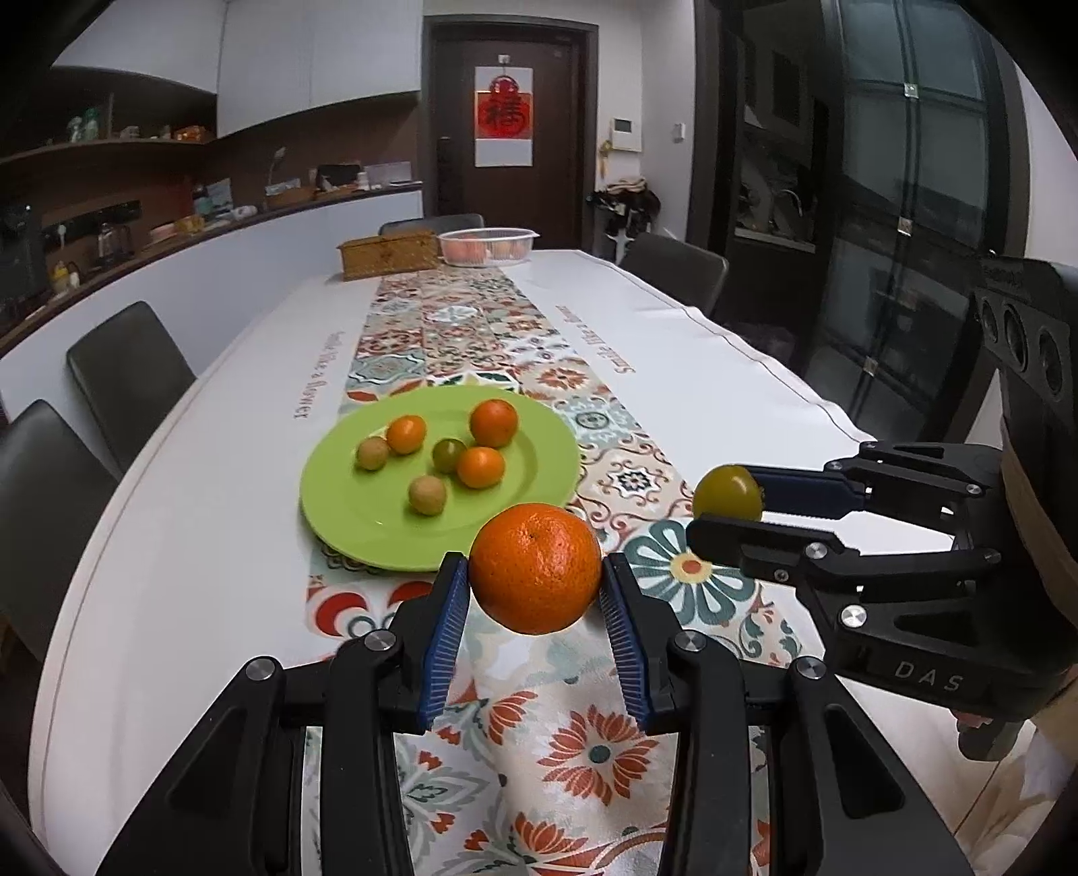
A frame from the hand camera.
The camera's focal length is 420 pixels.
How far is the patterned floral runner at (x=472, y=337) away from the round lime-green plate at (x=351, y=499) (centimeters)? Reply in plain English. Answer: Around 34.1 centimetres.
What's the as-the-crow-flies distance from the woven brown box at (x=388, y=253) to the large round orange at (x=534, y=568) (centimeters)? Reply in plain English. Answer: Approximately 104.2 centimetres.
Test: the large round orange width greater than 6 centimetres? Return a boolean. Answer: false
what is distance of the long white-clothed dining table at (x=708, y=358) to the camera
Report lengths in centimeters. Reply in plain English. Answer: Around 52.9 centimetres.
